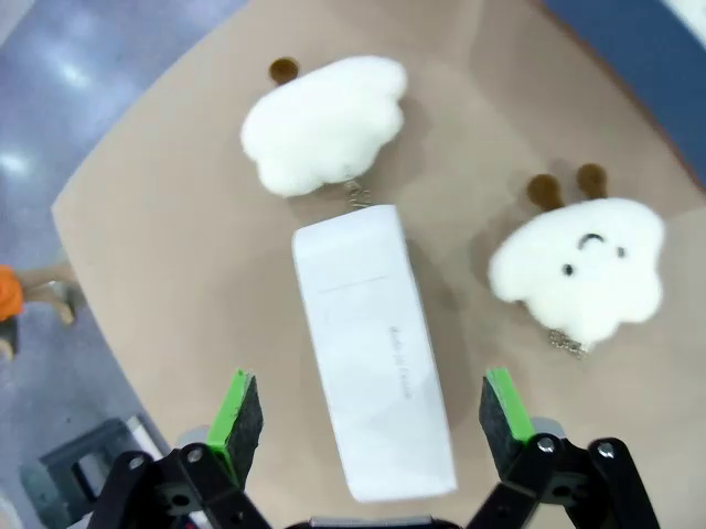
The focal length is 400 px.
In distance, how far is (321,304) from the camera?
16.8cm

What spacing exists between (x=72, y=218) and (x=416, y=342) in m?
0.299

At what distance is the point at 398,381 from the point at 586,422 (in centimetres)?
14.1

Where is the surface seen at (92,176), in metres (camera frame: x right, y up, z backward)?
(-0.217, 0.078, -0.279)

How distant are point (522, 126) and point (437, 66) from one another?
6.7cm

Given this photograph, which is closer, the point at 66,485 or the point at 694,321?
the point at 694,321

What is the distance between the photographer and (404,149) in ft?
0.774

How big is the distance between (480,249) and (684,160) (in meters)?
0.166

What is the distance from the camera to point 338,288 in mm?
167

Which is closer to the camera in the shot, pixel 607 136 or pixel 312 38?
pixel 607 136

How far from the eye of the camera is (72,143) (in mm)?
1381

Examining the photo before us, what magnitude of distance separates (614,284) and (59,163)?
1.936 m

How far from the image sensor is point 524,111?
22.4cm

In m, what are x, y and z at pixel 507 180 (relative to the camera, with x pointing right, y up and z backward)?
(0.093, 0.054, -0.224)

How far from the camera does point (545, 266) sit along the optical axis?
18.0 centimetres

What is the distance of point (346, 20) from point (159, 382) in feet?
0.958

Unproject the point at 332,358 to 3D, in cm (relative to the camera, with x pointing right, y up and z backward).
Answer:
(-0.8, -3.7, -16.6)

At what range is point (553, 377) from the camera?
8.33 inches

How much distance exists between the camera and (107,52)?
4.544 feet

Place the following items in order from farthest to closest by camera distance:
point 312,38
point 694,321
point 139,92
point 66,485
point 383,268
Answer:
point 139,92 > point 66,485 > point 312,38 > point 694,321 > point 383,268

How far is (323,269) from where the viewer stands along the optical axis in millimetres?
169

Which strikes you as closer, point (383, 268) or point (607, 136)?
point (383, 268)

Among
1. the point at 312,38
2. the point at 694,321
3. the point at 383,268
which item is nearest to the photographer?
the point at 383,268
